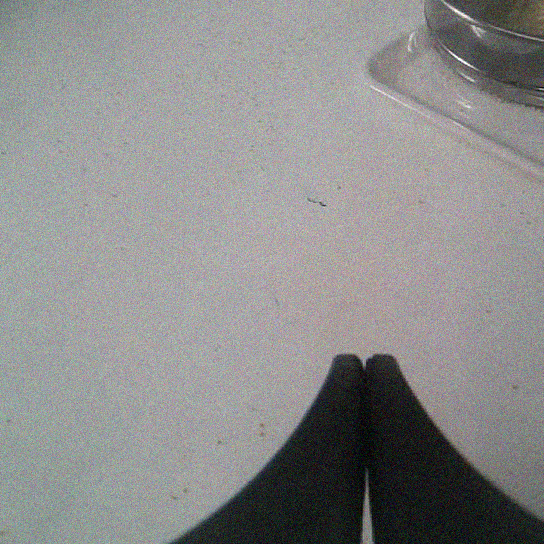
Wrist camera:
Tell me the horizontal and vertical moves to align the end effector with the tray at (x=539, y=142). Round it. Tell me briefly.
Jog 0.10m right and 0.01m up.
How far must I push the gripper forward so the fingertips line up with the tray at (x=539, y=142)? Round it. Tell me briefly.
0.22m.
